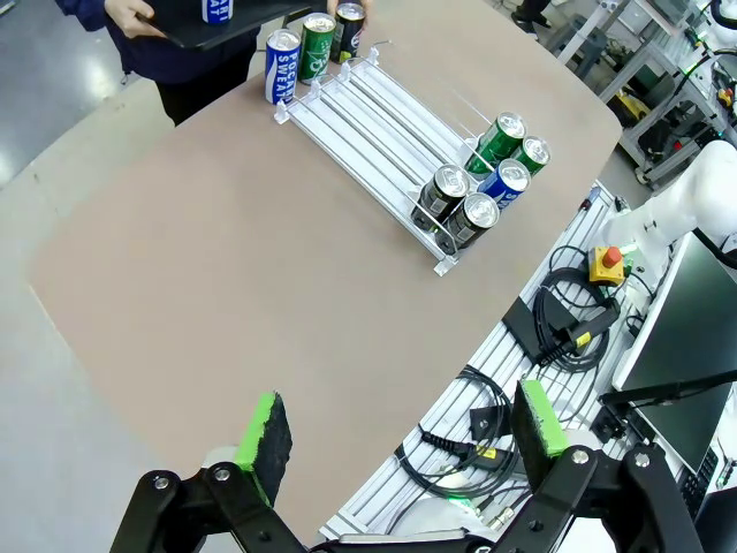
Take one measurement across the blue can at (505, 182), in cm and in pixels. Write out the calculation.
True span ≈ 4.4 cm
Edges: (494, 172), (518, 194)
Span in the image = √((518 − 494)² + (194 − 172)²) = 33 px
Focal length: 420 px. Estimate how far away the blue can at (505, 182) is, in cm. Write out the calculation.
Distance from the camera = focal length × true span ÷ span in the image = 420 × 4.4 ÷ 33 = 56.0 cm
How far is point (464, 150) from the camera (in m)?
0.705
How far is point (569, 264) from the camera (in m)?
0.880
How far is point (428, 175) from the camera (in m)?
0.673
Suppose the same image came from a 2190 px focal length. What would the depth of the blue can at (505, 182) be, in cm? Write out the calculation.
Distance from the camera = focal length × true span ÷ span in the image = 2190 × 4.4 ÷ 33 = 292.0 cm
